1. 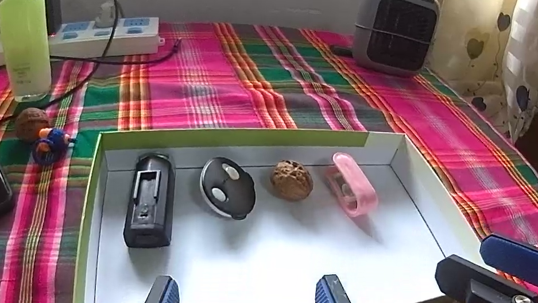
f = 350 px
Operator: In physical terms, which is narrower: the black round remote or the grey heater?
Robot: The black round remote
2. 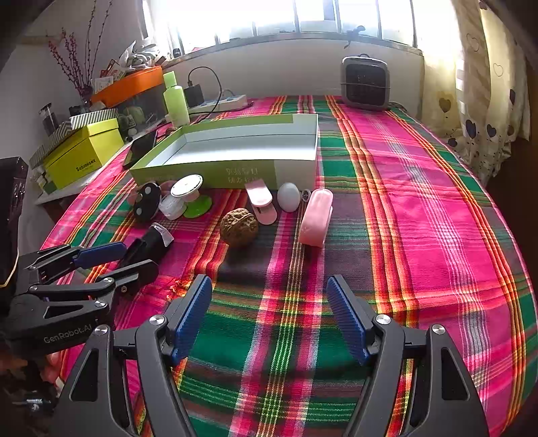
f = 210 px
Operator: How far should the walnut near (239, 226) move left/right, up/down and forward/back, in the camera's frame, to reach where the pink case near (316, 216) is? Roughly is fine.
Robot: Right by 55 millimeters / up by 7 millimeters / back by 5 millimeters
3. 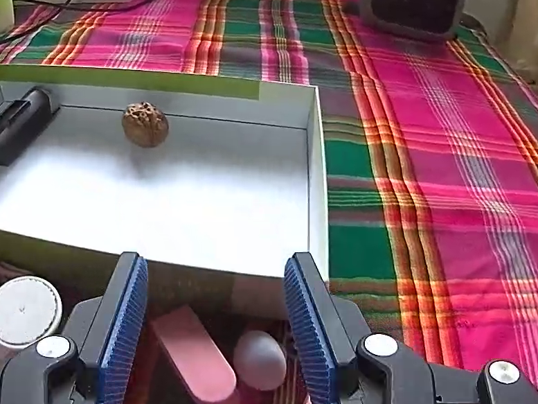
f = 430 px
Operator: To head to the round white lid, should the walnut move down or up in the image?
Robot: Down
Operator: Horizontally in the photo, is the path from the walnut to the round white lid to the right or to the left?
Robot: Left
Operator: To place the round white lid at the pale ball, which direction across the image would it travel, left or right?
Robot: Right
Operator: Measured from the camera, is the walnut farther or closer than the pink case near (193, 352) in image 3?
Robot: Farther
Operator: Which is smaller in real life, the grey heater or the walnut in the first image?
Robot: The walnut
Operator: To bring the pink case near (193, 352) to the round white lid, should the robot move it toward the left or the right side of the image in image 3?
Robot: Left
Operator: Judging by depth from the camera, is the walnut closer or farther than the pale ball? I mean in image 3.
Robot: Farther
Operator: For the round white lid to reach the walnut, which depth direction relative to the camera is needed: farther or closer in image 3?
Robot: Farther
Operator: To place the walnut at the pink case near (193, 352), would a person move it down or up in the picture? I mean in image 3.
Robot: Down
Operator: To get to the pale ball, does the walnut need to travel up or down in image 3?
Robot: Down
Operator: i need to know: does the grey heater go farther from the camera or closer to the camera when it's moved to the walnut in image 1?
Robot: Closer
